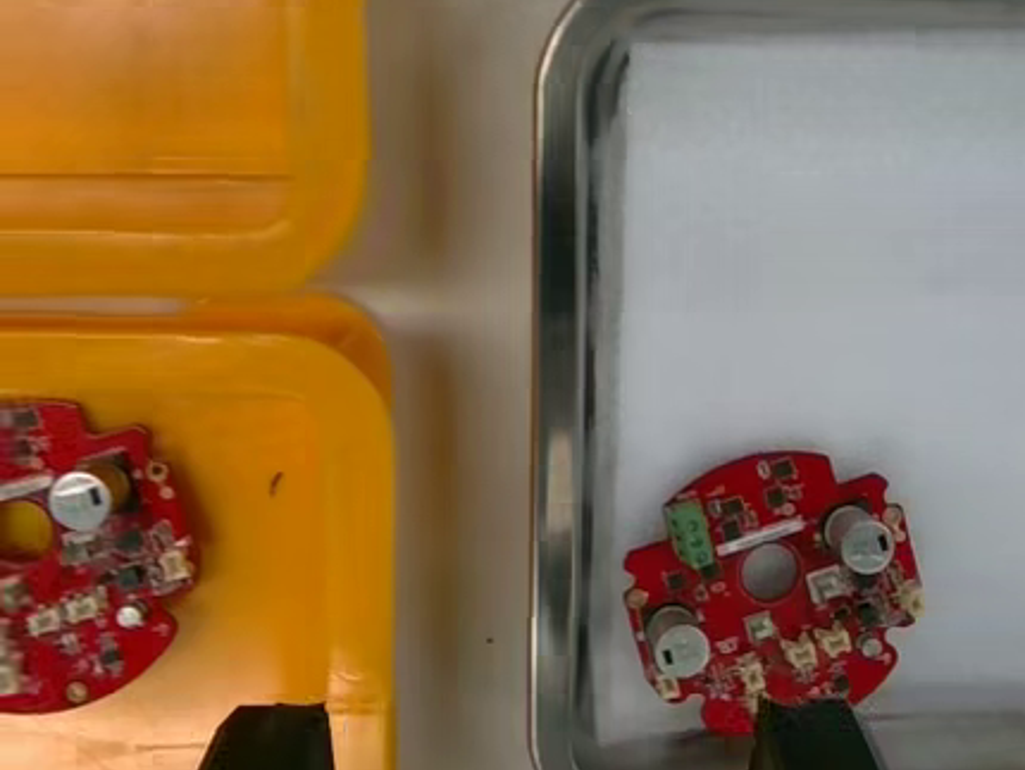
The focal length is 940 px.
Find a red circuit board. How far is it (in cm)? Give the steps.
Position in the image: (823, 628)
Endpoints: (631, 627), (912, 549)
Size in pixels = √((912 − 631)² + (627 − 549)²) = 292 px
Physical size ≈ 9.2 cm
Distance from the camera = focal length × physical size / size in pixels = 940 × 9.2 / 292 = 29.6 cm
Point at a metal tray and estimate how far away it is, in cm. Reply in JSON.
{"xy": [582, 70], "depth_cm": 23.2}
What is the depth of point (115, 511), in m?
0.261
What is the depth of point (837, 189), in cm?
27.3
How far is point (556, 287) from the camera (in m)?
0.243
